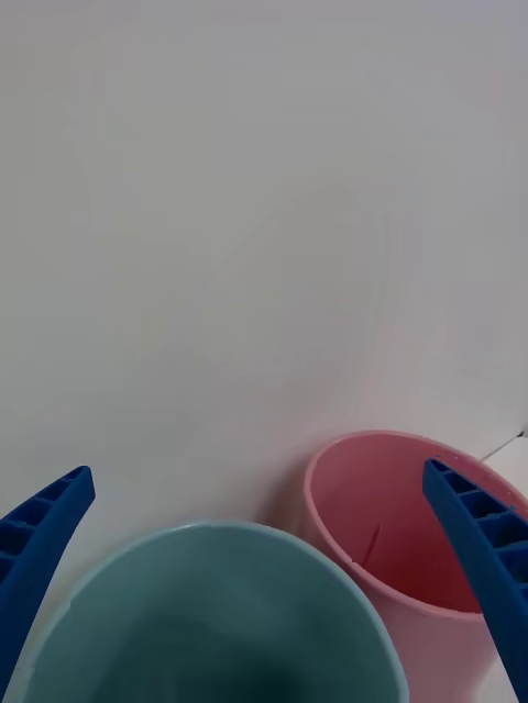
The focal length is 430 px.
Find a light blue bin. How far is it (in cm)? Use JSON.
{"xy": [211, 611], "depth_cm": 27.5}
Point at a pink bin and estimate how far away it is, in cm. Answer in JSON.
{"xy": [369, 506], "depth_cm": 39.4}
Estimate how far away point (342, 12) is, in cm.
22.2
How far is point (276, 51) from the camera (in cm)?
20.8
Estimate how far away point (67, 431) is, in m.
0.214
